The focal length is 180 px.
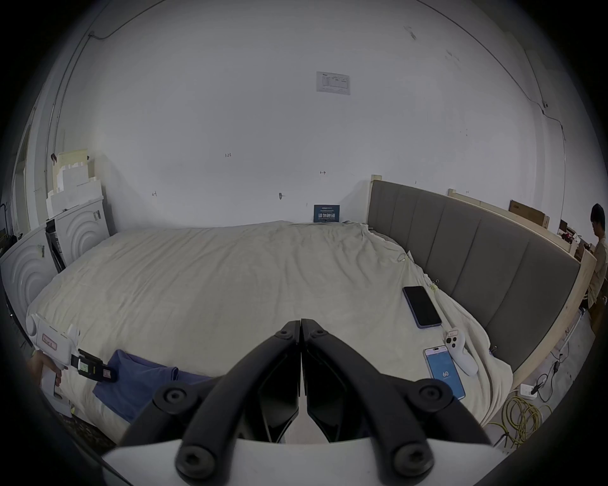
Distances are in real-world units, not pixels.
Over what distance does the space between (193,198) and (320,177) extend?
88.6cm

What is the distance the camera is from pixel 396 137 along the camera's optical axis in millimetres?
1024

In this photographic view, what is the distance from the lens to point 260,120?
0.926 meters

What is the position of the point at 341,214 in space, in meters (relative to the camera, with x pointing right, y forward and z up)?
(0.255, 1.221, 0.201)

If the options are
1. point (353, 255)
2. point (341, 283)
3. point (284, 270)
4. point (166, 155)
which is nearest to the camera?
point (341, 283)

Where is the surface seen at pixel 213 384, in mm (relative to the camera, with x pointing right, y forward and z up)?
(-36, 51, -56)

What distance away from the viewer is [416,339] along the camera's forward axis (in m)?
0.343

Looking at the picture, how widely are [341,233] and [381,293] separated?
19.86 inches

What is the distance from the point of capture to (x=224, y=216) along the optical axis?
3.758ft

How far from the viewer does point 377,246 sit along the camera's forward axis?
771 millimetres

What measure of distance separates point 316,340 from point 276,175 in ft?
3.694

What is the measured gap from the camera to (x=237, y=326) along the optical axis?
391mm

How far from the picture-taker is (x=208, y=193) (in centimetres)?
107.4

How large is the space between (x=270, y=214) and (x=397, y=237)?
0.790 metres

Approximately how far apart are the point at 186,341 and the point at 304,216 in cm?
100.9

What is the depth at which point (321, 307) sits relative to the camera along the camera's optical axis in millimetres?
462

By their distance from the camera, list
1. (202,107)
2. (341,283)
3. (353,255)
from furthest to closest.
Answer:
1. (202,107)
2. (353,255)
3. (341,283)

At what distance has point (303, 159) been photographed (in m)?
1.055

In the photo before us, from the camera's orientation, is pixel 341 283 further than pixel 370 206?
No

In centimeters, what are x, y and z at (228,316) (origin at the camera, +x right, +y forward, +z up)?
(-19.8, 41.6, -19.1)

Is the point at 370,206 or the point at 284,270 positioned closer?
the point at 284,270

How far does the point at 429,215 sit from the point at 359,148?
734 millimetres

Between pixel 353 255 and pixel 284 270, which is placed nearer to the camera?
pixel 284 270
